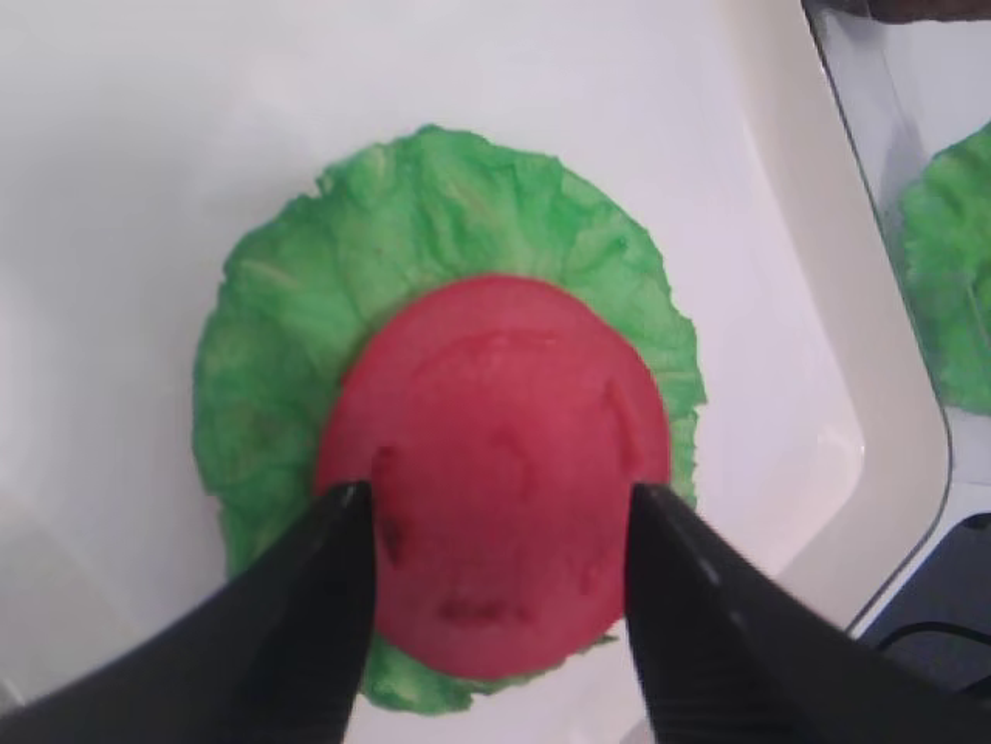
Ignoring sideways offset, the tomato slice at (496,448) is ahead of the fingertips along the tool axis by 1.3cm.
